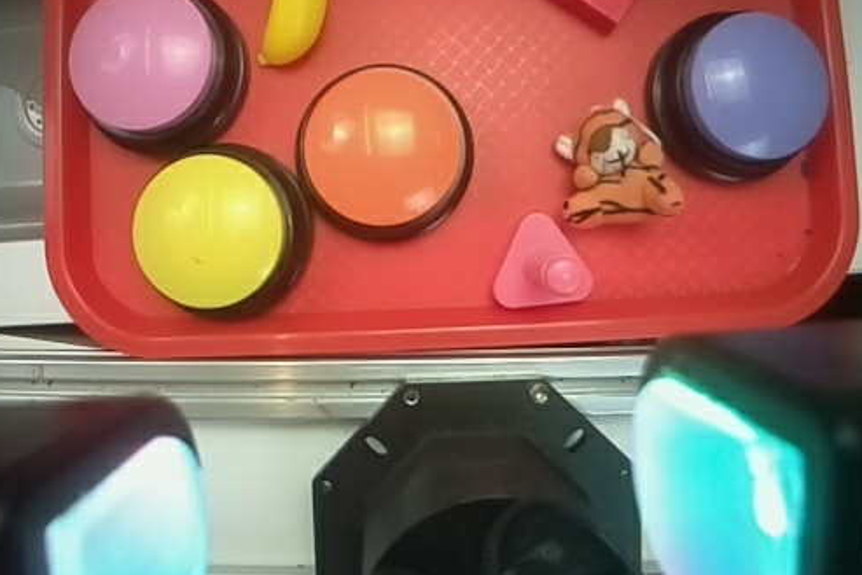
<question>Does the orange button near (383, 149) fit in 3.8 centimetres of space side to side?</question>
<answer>no</answer>
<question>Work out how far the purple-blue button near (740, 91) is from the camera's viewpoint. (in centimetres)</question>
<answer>The depth is 26.4 centimetres.</answer>
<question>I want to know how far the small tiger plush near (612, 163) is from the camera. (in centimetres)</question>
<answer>26.2 centimetres or so.</answer>
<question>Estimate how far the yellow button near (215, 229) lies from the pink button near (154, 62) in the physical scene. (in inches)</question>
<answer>Estimated: 3.3 inches.</answer>
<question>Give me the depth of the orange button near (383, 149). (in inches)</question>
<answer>I'd estimate 10.3 inches.</answer>
